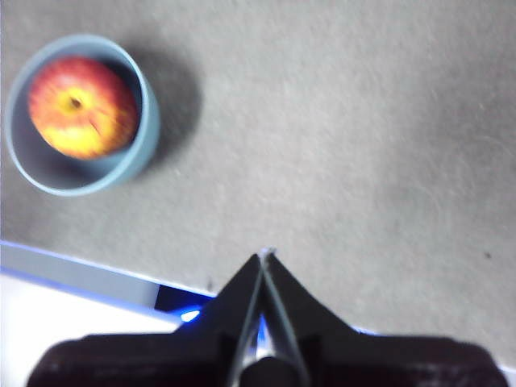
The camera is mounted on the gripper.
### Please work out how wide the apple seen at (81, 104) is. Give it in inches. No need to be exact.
It measures about 3 in.

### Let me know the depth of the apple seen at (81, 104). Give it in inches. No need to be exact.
Around 11 in.

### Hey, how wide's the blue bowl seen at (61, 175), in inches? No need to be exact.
About 5 in across.

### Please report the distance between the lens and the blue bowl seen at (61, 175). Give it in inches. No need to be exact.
Roughly 12 in.

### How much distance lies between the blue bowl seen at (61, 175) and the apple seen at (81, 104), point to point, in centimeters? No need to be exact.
That's roughly 6 cm.

